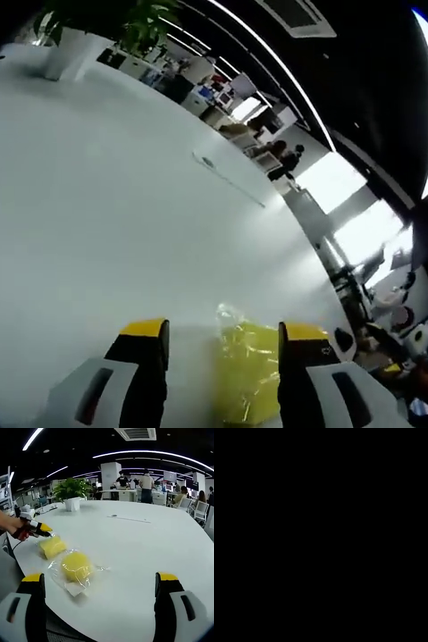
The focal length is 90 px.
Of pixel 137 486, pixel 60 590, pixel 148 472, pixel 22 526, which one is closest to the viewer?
pixel 60 590

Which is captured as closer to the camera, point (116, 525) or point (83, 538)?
point (83, 538)

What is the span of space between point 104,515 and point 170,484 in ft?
11.080

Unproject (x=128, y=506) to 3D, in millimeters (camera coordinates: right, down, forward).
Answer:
(214, -279, 873)

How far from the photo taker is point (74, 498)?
0.769 meters

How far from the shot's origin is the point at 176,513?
666 mm

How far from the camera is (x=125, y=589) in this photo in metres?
0.192

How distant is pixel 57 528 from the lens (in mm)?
521

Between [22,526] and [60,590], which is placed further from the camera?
[22,526]

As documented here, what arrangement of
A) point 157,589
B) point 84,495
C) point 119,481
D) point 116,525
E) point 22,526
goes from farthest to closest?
point 119,481 → point 84,495 → point 116,525 → point 22,526 → point 157,589

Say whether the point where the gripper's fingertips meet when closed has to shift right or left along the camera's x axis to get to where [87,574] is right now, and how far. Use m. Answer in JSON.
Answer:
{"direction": "left", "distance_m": 0.048}

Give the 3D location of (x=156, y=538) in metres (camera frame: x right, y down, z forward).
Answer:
(0.216, 0.015, 0.367)

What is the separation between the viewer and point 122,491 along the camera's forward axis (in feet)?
9.773

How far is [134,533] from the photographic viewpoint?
414mm

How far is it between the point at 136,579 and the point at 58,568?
22.8 centimetres

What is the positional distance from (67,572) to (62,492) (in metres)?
0.768

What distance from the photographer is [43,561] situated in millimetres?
272

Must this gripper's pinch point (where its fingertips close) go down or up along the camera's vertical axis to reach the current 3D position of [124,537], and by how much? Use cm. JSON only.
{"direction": "up", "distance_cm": 4.3}

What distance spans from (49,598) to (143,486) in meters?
2.950

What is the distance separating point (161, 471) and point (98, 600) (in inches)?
299.55

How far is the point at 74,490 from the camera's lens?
28.68 inches

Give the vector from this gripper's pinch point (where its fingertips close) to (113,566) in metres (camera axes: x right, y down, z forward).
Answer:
(0.016, 0.037, 0.130)

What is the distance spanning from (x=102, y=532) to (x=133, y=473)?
7365 mm

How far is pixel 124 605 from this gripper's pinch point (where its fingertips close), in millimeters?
107

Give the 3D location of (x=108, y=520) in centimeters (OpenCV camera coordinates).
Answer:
(1.0, -8.8, 56.6)

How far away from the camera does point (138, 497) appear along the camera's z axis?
3000 mm
